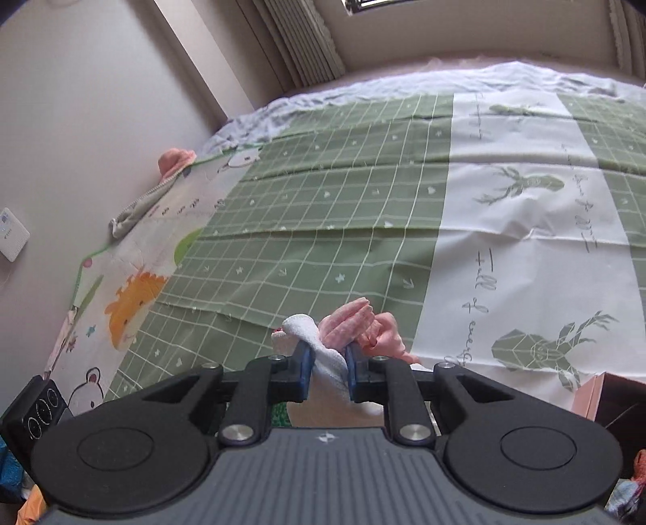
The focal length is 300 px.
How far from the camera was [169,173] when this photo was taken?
3.471ft

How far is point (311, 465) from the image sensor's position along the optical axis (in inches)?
1.90

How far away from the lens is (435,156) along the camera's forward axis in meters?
0.518

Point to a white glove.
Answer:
(299, 327)

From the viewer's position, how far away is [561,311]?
10.45 inches

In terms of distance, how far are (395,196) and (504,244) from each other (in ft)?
0.676

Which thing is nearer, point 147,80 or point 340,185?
point 340,185

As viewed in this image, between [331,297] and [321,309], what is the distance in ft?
0.068

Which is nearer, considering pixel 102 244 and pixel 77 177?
pixel 77 177

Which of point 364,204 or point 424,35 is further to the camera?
point 424,35

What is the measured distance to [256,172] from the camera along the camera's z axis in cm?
75.9

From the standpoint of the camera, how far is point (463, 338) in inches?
11.96

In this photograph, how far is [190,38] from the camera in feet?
3.490

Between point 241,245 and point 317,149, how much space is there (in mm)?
315

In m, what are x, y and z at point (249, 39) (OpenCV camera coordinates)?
(-0.521, -1.550, 1.505)

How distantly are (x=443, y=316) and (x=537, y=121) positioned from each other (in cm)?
51.1

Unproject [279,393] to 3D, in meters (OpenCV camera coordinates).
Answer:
(-0.015, 0.037, 0.085)

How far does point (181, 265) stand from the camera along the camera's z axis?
0.621m

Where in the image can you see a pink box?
[594,392]
